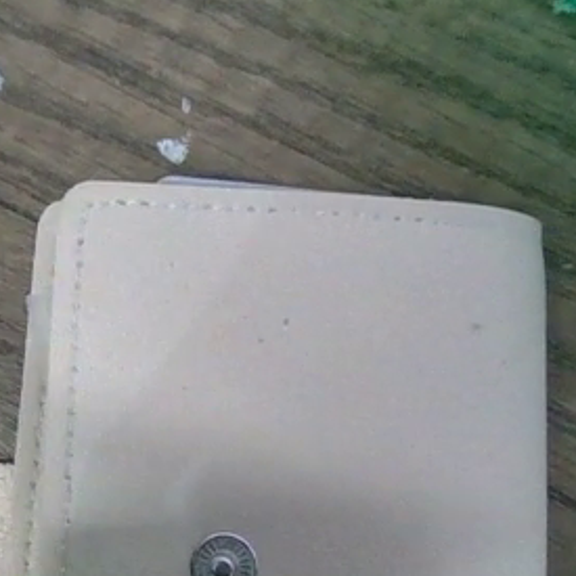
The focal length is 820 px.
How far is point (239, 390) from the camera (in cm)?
11.4
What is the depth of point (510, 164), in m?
0.139
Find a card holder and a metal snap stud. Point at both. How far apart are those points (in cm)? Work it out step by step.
Card holder: at (285, 401), depth ≈ 11.4 cm
Metal snap stud: at (223, 566), depth ≈ 11.1 cm
Difference in the image plane ≈ 2.4 cm
Depth difference = 11.4 - 11.1 = 0.3 cm
Distance = sqrt(difference in the image plane^2 + depth difference^2) = sqrt(2.4^2 + 0.3^2) = 2.4 cm
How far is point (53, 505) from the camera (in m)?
0.112
